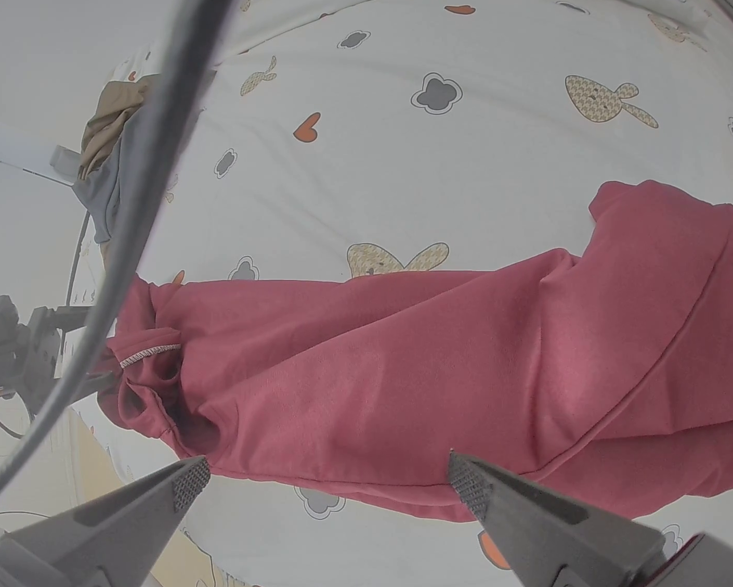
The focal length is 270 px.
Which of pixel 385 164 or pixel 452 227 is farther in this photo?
pixel 385 164

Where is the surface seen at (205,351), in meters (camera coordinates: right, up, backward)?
(-0.128, -0.044, -0.187)

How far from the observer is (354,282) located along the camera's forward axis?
0.586 feet

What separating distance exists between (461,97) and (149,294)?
0.391 m

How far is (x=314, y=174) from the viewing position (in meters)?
0.256

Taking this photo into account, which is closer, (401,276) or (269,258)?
(401,276)

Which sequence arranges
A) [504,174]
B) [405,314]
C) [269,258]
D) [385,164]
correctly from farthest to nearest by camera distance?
1. [269,258]
2. [385,164]
3. [504,174]
4. [405,314]

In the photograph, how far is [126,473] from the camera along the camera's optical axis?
302 millimetres

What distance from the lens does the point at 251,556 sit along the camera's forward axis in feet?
0.612

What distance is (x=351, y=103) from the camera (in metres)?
0.261

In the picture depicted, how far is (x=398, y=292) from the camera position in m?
0.164

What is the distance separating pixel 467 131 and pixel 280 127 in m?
0.218

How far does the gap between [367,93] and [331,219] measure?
153 mm

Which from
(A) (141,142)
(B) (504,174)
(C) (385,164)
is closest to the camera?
(B) (504,174)

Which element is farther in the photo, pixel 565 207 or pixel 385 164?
pixel 385 164

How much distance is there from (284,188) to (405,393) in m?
0.237

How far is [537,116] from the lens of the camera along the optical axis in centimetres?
18.5

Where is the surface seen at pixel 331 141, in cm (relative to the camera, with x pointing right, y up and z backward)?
(-3.2, 15.5, -25.7)

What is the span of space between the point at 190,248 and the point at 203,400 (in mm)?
238

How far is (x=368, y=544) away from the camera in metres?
0.155

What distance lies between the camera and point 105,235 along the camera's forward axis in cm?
45.0

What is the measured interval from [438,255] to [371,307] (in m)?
0.067

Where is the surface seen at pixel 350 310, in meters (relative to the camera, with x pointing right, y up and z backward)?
(-0.010, -0.010, -0.168)
